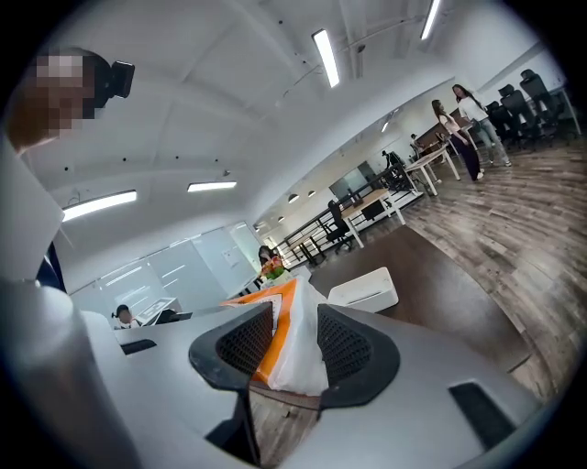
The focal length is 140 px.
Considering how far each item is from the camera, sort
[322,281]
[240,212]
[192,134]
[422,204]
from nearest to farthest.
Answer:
[322,281], [192,134], [422,204], [240,212]

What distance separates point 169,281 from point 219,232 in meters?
1.819

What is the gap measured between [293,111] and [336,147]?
144.0cm

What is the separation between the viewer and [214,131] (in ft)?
7.188

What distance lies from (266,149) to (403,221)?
3908 millimetres

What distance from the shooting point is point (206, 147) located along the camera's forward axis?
94.81 inches

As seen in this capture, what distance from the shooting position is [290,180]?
3.763 meters

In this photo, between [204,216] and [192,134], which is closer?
[192,134]

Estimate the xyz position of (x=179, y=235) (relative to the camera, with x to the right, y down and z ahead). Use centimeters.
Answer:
(-264.8, -0.4, 264.5)

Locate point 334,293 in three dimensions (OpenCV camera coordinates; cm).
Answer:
(14.6, 21.4, 48.4)

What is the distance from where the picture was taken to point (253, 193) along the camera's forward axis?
4331 millimetres

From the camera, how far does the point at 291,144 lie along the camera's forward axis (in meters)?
3.396

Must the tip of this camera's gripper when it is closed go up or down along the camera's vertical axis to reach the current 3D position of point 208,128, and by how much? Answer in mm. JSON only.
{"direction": "up", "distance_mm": 2156}

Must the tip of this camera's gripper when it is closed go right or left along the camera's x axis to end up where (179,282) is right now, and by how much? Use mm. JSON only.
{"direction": "left", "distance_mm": 2288}

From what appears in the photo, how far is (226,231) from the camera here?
374.4cm

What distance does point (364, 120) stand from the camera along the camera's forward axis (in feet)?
8.455

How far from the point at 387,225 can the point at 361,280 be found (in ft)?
9.128

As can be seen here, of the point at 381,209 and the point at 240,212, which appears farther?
the point at 240,212

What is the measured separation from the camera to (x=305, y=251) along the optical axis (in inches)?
131.87

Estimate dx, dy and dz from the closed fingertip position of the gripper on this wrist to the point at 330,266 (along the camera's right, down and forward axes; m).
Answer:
(0.241, 0.145, 0.776)

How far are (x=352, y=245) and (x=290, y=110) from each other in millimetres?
3628

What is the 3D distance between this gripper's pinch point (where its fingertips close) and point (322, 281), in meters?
0.698

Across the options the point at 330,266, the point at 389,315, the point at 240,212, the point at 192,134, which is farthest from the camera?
the point at 240,212

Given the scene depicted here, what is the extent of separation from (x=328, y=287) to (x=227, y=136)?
11.596 ft

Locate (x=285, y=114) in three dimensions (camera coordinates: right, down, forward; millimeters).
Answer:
(-234, -3116, 2859)

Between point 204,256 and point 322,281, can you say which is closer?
point 322,281

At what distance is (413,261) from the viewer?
1.296 feet
